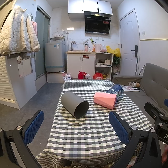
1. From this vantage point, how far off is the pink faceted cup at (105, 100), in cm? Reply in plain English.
The camera sees the pink faceted cup at (105, 100) at a depth of 31.7 cm.
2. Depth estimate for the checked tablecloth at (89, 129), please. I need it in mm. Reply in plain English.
Looking through the camera, the checked tablecloth at (89, 129) is about 231 mm away.
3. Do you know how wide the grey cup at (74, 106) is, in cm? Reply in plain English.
To fit around the grey cup at (74, 106), the fingers should spread 6.7 cm.
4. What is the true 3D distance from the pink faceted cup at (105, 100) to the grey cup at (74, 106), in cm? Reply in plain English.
The segment joining the pink faceted cup at (105, 100) and the grey cup at (74, 106) has a length of 14.2 cm.
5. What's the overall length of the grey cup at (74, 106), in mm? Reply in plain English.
The maximum extent of the grey cup at (74, 106) is roughly 115 mm.
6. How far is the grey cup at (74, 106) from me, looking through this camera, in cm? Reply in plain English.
From the viewpoint of this photo, the grey cup at (74, 106) is 25.3 cm away.
